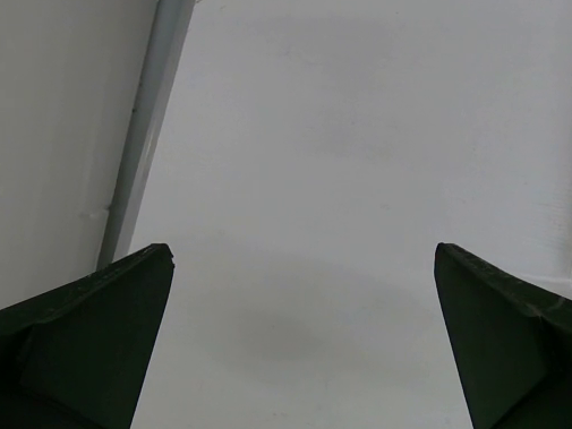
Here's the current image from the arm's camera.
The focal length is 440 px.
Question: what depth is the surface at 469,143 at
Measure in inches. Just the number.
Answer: 13.0

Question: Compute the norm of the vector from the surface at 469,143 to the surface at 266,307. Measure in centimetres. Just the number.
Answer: 21.4

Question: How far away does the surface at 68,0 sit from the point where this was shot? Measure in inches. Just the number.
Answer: 17.8

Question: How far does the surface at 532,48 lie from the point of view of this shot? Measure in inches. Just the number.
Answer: 12.5

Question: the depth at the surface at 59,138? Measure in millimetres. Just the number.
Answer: 475

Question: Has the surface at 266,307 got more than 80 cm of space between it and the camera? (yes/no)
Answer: no

